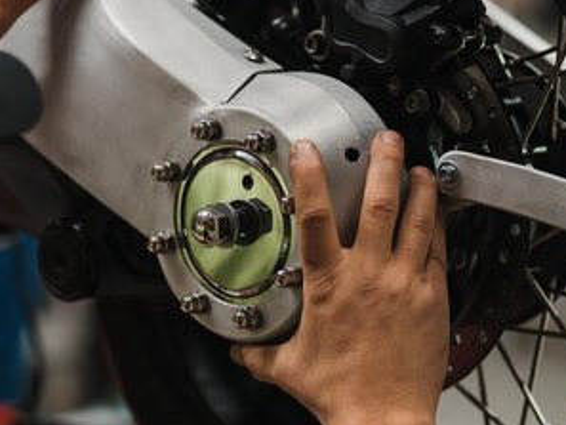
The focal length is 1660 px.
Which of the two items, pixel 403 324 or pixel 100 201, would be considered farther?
pixel 100 201

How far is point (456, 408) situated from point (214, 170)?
54 cm

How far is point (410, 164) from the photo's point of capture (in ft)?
3.99

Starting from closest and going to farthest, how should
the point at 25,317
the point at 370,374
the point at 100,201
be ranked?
the point at 370,374 < the point at 100,201 < the point at 25,317

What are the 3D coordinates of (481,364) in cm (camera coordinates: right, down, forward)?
(15, 12, 130)

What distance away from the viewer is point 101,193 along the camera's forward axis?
1.30 m

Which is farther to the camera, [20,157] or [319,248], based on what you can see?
[20,157]

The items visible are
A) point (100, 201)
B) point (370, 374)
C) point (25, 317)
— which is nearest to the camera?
point (370, 374)

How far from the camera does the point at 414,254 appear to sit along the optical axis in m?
1.11

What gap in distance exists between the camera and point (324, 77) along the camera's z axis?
1.20 metres

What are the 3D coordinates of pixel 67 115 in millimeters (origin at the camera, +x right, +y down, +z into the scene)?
(-170, -77, 1307)

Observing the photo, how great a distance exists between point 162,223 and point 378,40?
214 mm

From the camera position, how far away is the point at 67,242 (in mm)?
1388

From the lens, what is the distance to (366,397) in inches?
41.6

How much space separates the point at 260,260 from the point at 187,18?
22cm

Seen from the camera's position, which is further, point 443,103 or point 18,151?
point 18,151

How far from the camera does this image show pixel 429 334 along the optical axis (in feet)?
3.56

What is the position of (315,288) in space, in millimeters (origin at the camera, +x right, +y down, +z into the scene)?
(22, 51, 1106)

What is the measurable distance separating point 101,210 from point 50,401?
139cm

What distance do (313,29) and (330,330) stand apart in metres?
0.31

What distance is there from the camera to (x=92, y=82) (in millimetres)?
1288

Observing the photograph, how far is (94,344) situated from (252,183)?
1.65 meters

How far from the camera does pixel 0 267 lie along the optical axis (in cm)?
287
